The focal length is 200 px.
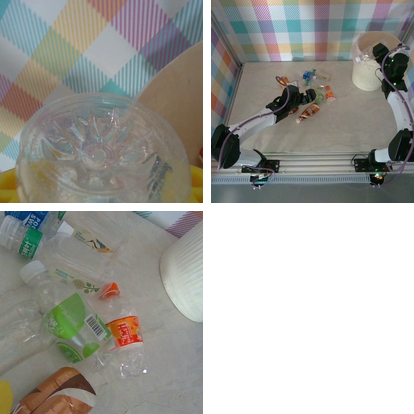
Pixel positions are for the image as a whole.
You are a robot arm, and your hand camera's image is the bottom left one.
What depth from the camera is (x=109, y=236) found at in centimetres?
34.9

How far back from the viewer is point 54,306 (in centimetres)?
23.4

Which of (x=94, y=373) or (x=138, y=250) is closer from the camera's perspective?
(x=94, y=373)

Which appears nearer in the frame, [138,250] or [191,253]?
[191,253]

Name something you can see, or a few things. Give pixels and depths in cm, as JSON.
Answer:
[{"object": "green-labelled bottle", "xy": [76, 328], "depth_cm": 23.7}, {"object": "orange-labelled bottle", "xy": [123, 333], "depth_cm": 28.4}, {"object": "glossy brown-wrapped bottle", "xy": [51, 401], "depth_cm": 19.0}]

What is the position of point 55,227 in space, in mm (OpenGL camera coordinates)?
(-67, 125, -292)

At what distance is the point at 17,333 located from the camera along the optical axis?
0.693 feet

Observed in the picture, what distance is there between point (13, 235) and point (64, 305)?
4.44 inches

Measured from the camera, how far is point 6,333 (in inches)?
8.11

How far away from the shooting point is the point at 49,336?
23.5 centimetres

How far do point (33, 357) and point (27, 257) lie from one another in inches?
5.39

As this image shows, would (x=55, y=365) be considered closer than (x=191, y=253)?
Yes

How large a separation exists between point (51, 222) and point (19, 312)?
14.9 cm

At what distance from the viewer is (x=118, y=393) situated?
11.78 inches

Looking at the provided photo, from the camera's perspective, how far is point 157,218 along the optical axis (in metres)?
0.56

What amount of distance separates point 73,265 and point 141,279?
0.665 feet

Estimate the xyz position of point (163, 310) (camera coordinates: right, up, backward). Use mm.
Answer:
(139, 5, -439)

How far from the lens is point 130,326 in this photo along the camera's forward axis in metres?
0.29
